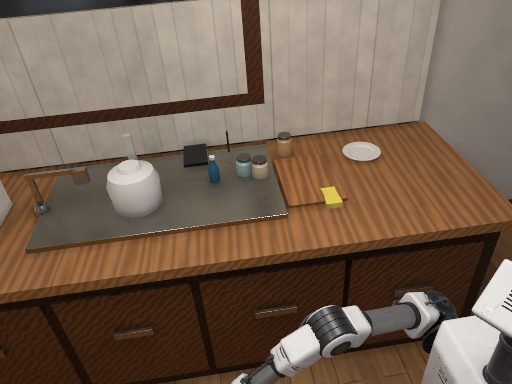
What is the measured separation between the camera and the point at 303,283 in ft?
6.702

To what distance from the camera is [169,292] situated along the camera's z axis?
6.402ft

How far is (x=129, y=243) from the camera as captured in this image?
1958 millimetres

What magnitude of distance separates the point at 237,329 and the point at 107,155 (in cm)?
129.5

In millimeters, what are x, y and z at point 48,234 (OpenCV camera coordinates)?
(-991, 203, 2005)

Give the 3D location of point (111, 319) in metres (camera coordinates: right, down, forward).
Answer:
(-0.689, 0.608, 2.003)

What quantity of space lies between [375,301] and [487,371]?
1289mm

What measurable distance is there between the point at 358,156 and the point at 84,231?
60.32 inches

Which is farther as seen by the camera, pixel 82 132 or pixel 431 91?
pixel 431 91

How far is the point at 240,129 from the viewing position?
258.1 cm

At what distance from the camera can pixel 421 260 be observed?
6.772 ft

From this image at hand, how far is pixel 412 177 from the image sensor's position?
2.245m

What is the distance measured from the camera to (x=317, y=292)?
2095 mm

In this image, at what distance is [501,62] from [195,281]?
91.96 inches

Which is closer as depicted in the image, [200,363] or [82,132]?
[200,363]

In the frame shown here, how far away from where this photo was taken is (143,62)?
2270 millimetres

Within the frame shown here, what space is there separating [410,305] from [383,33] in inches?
69.05

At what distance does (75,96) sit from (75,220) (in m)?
0.722

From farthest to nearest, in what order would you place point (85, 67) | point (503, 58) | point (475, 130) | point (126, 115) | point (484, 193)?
point (475, 130)
point (503, 58)
point (126, 115)
point (85, 67)
point (484, 193)

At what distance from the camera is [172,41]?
222.8cm

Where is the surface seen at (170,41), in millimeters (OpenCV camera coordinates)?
(-453, -798, 2227)

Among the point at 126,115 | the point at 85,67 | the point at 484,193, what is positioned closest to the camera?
the point at 484,193

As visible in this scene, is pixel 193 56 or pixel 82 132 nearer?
pixel 193 56
